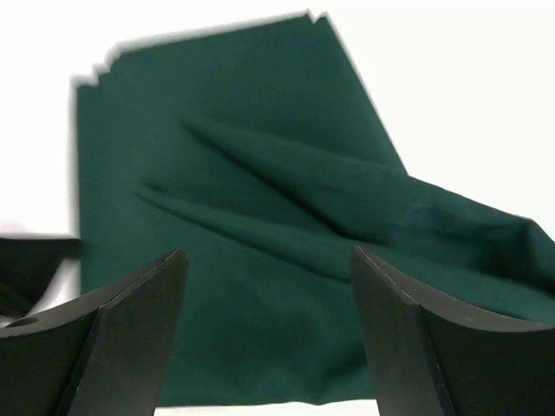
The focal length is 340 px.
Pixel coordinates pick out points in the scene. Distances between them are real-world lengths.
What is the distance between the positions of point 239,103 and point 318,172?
0.335ft

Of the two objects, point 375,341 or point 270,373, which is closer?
point 375,341

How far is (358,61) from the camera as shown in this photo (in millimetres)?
311

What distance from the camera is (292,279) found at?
29.1 cm

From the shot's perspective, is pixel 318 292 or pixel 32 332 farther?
pixel 318 292

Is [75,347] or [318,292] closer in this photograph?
[75,347]

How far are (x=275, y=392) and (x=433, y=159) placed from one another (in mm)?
235

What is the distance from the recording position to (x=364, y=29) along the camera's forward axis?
1.030ft

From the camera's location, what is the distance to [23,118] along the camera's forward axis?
366 mm

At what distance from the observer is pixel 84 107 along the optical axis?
35.3 centimetres

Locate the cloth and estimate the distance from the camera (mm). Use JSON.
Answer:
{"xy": [234, 286], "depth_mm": 299}

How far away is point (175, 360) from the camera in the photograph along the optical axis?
30.1 cm

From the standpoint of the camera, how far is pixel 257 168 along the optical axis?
304mm

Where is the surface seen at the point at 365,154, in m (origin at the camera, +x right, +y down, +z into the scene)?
(0.074, -0.048, 0.293)

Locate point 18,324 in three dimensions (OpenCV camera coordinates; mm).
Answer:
(-56, 24, 72)

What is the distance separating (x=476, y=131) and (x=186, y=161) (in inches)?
10.12

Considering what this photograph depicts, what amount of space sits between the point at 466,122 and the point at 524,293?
14.3 cm

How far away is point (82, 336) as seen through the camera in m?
0.072
